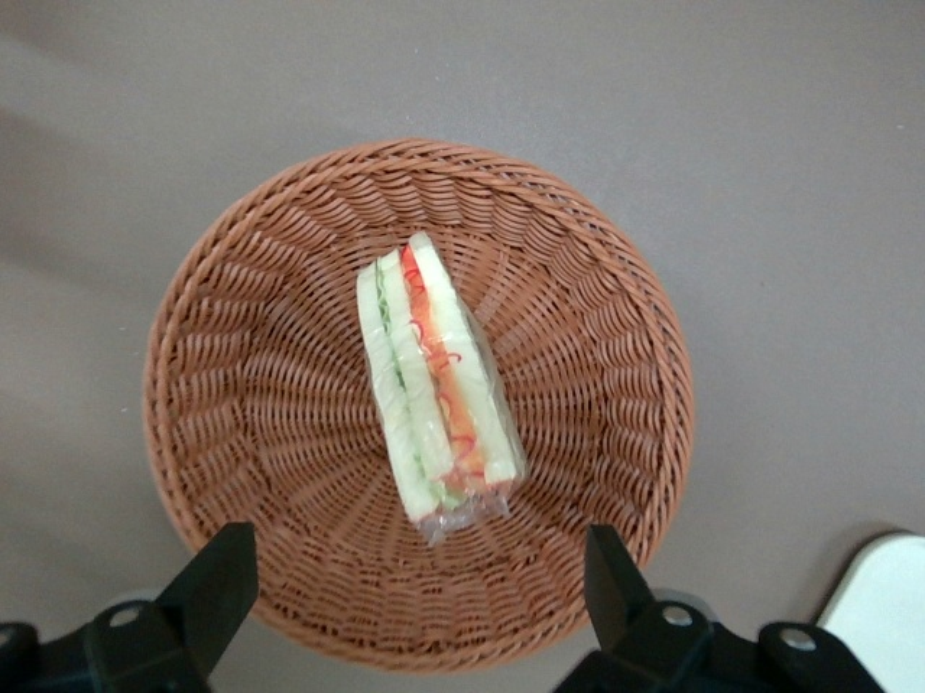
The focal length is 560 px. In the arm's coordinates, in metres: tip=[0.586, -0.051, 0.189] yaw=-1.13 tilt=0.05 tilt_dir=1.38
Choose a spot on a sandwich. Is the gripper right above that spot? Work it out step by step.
Sandwich: at (432, 377)
Going straight down, the gripper lands at: (440, 467)
Error right in the picture ≈ -0.005 m
Error up in the picture ≈ 0.031 m
Picture right, in the arm's axes = (cos(yaw), sin(yaw)) = (cos(-1.13), sin(-1.13)) = (0.427, -0.904)
Picture up, in the arm's axes = (-sin(yaw), cos(yaw)) = (0.904, 0.427)
Move = error right × picture right + error up × picture up = -0.005 × (0.427, -0.904) + 0.031 × (0.904, 0.427) = (0.026, 0.018) m
Goal = tip + move = (0.586, -0.051) + (0.026, 0.018) = (0.612, -0.033) m
Length of the move = √(0.026² + 0.018²) = 0.032 m
Lined up (within 0.02 m)? 0.032 ≥ 0.02, so no
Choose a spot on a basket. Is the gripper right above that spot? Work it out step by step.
Basket: at (230, 432)
Going straight down, the gripper lands at: (440, 467)
Error right in the picture ≈ -0.136 m
Error up in the picture ≈ -0.017 m, ignoring height (the point only appears above the landing spot because of the viewpoint)
Picture right, in the arm's axes = (cos(yaw), sin(yaw)) = (cos(-1.13), sin(-1.13)) = (0.427, -0.904)
Picture up, in the arm's axes = (-sin(yaw), cos(yaw)) = (0.904, 0.427)
Move = error right × picture right + error up × picture up = -0.136 × (0.427, -0.904) + (-0.017) × (0.904, 0.427) = (-0.073, 0.116) m
Goal = tip + move = (0.586, -0.051) + (-0.073, 0.116) = (0.513, 0.065) m
Length of the move = √((-0.073)² + 0.116²) = 0.137 m
Lined up (within 0.02 m)? 0.137 ≥ 0.02, so no
